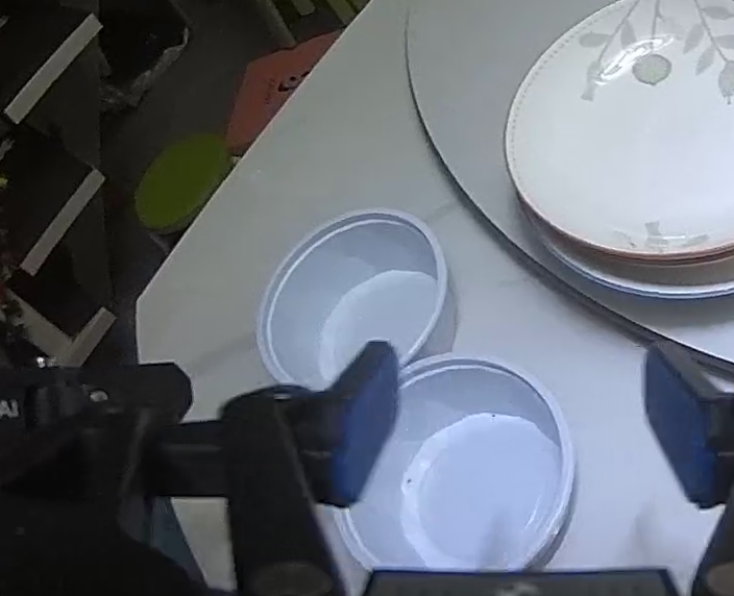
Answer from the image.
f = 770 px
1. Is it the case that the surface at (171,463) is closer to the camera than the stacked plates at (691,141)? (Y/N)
Y.
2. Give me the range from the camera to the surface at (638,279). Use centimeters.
33.1 cm.
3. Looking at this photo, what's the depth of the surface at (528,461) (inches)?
14.8 in.
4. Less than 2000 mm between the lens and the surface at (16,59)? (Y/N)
Y.
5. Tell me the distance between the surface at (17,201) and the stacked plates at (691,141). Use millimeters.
1439 mm.
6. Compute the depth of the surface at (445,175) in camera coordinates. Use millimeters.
504 mm.
